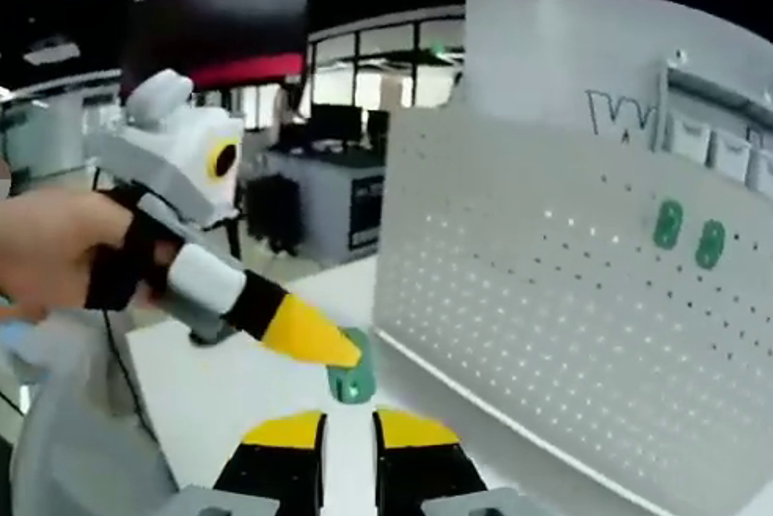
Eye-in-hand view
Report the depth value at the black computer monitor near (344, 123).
About 2.940 m.

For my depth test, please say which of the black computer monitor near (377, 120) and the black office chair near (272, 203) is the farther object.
The black computer monitor.

